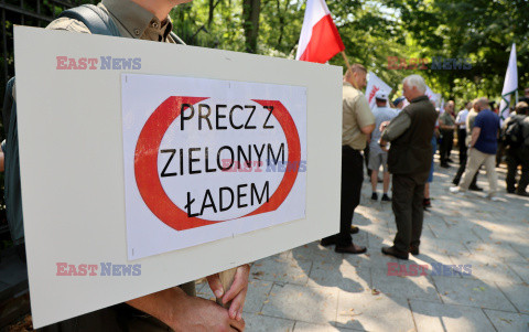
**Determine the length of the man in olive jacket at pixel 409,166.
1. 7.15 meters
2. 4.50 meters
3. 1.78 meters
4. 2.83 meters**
3

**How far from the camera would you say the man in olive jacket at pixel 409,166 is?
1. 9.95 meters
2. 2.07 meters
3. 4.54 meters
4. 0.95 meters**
3

